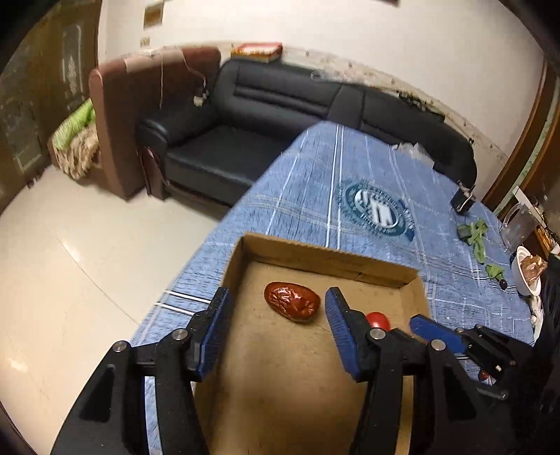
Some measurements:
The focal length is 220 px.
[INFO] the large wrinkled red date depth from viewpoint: 16.6 centimeters
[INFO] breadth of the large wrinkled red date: 2.9 centimeters
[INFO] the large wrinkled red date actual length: 4.6 centimeters
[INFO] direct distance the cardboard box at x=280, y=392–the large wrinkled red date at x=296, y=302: 7.7 centimeters
